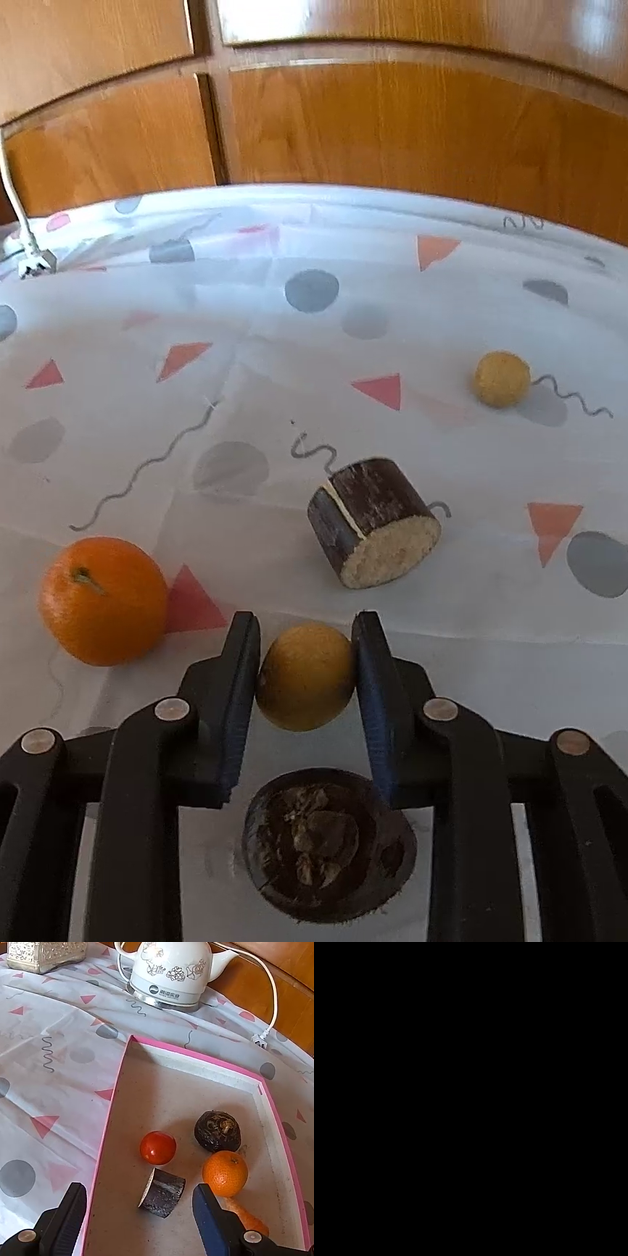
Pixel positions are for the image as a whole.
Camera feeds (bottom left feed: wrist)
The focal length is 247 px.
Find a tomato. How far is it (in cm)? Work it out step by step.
Pixel: (157, 1147)
Edge pixels: (141, 1140), (174, 1156)
Size in pixels = √((174 − 141)² + (1156 − 1140)²) = 37 px
Actual size ≈ 3.0 cm
Distance from the camera = focal length × actual size ÷ size in pixels = 247 × 3.0 ÷ 37 = 20.0 cm
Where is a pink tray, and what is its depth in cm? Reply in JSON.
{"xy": [260, 1138], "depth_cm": 26.5}
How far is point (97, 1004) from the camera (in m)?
0.369
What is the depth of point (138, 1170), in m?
0.201
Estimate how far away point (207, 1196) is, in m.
0.102
